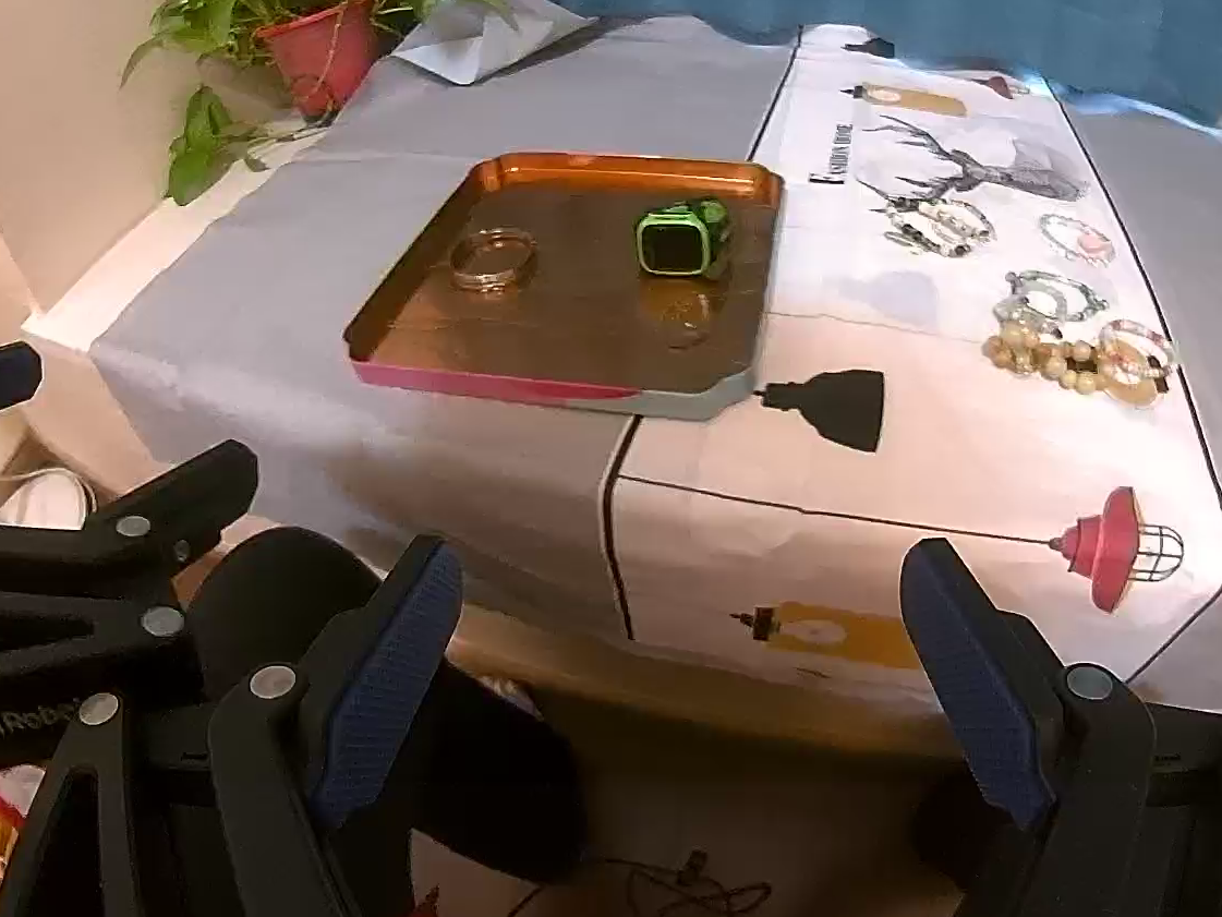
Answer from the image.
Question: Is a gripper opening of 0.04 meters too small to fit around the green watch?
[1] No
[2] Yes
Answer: [2] Yes

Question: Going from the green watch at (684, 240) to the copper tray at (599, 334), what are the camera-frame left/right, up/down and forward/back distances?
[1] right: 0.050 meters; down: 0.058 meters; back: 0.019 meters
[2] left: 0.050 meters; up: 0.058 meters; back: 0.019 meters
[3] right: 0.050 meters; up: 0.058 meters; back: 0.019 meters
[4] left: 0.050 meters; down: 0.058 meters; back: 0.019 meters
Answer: [4] left: 0.050 meters; down: 0.058 meters; back: 0.019 meters

